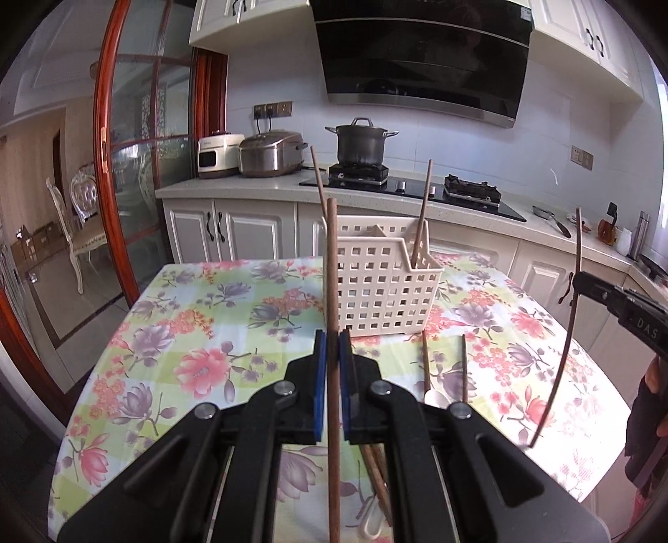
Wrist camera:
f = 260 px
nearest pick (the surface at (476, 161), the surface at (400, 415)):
The surface at (400, 415).
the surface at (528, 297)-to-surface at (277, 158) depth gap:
58.2 cm.
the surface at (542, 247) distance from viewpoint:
62.6 cm.
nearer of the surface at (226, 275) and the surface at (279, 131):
The surface at (226, 275).
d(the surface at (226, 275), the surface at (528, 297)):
65.5 cm.
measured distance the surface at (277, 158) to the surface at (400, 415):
114.8 cm.
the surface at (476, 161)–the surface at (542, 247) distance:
64.0 cm.
